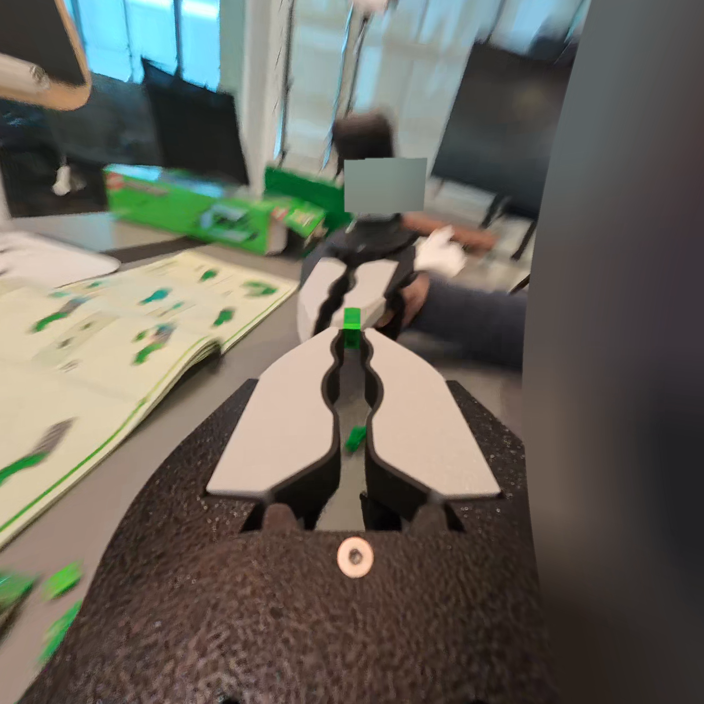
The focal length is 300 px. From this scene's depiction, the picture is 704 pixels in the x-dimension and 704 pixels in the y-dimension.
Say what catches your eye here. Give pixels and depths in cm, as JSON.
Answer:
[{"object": "pinched green brick", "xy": [352, 324], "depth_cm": 13.8}]

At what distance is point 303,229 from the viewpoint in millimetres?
499

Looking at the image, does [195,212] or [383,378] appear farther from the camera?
[195,212]

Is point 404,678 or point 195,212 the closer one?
point 404,678

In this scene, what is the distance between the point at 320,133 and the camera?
3868 mm

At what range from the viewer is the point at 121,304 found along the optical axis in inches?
11.11

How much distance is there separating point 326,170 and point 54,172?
2818 mm

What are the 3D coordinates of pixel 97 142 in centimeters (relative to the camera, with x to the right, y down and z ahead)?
(-226.6, -186.5, 262.9)

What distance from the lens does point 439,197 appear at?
3.820m

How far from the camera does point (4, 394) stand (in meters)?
0.176

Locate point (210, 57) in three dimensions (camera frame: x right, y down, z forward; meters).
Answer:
(-1.771, -3.676, 3.690)

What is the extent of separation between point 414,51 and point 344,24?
84.7cm

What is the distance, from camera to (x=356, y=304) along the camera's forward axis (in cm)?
19.7

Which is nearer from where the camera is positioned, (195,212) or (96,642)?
(96,642)

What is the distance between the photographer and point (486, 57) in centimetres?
217.0

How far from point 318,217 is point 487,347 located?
0.447 m

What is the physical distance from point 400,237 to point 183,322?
216mm

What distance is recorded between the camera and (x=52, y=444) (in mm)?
161
